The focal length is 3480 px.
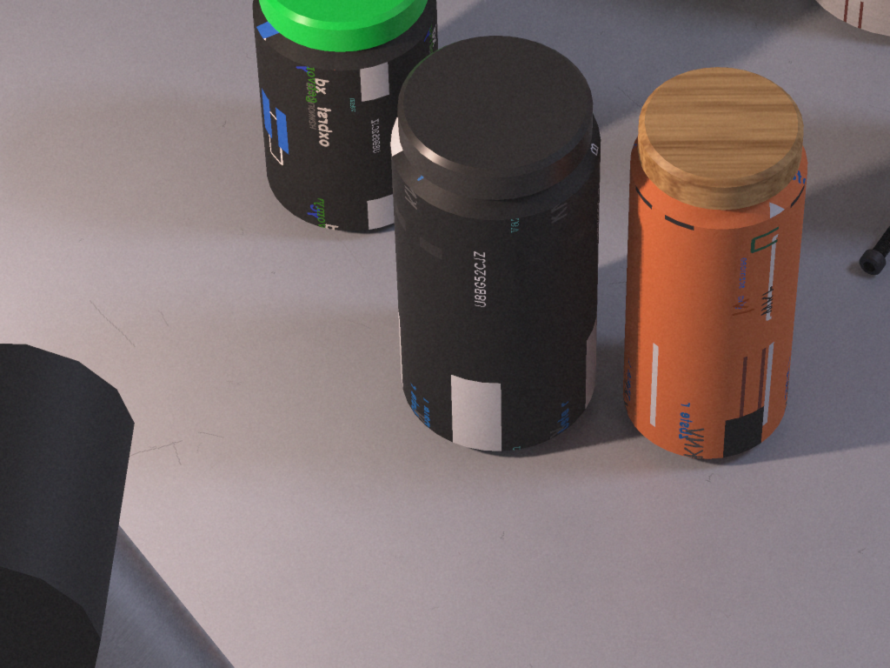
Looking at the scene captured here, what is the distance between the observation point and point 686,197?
1.155 m

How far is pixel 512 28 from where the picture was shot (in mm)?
1405

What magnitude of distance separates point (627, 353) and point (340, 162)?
5.38 inches

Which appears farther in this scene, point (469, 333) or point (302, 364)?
point (302, 364)

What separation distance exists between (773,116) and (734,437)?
13.8 centimetres

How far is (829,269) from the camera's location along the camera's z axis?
1.319m

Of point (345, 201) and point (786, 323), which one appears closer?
point (786, 323)

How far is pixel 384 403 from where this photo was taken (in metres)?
1.282

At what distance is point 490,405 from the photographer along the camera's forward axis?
1.239 meters

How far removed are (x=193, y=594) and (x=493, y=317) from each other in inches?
5.75

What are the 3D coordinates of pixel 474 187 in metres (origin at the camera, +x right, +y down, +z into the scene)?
(0.010, -0.049, 1.155)

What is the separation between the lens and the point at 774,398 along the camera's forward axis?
4.087 ft

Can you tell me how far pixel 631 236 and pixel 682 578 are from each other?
12.6 centimetres

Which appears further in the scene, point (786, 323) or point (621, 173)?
point (621, 173)

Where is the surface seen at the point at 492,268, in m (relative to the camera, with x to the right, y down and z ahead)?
(0.016, -0.022, 1.181)

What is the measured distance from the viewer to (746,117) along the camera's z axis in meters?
1.164

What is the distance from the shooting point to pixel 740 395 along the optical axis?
122.9 centimetres

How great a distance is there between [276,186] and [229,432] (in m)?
0.111

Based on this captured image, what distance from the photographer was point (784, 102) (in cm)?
116.8

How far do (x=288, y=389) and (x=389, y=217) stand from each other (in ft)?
0.278

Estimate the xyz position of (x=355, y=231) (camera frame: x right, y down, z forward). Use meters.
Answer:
(-0.035, -0.039, 1.336)
